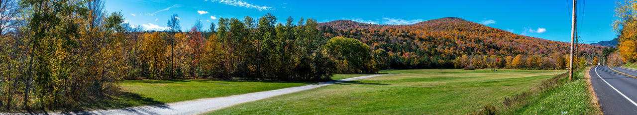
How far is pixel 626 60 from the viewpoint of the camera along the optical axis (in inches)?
2945

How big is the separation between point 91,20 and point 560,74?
1714 inches

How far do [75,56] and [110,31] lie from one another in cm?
489

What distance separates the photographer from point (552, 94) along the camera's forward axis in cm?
1166

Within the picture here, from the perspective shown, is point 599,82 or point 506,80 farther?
point 506,80

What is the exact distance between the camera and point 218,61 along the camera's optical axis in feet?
144

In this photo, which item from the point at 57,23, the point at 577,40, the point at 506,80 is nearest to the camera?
the point at 57,23

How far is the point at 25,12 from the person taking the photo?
12.0 meters

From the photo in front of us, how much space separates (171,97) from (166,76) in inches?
1203

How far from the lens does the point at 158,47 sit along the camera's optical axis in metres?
45.2

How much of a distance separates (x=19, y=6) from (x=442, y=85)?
31.1 m

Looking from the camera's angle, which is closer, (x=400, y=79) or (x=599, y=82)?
(x=599, y=82)

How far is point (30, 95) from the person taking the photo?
1290 cm

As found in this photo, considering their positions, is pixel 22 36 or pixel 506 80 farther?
pixel 506 80

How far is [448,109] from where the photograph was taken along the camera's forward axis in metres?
12.6

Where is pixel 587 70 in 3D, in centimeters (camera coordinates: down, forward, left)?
(168, 3209, -3355)

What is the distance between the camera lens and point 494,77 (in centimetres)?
3778

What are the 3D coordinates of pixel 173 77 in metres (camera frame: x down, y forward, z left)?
(3.41, 44.09, 24.77)

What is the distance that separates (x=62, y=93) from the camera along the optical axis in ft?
46.9

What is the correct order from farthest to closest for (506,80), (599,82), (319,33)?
1. (319,33)
2. (506,80)
3. (599,82)

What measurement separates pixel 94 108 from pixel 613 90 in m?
25.7

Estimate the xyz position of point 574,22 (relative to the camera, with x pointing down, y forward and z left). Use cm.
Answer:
(-254, 1875, -1862)

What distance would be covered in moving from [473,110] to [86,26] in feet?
82.7
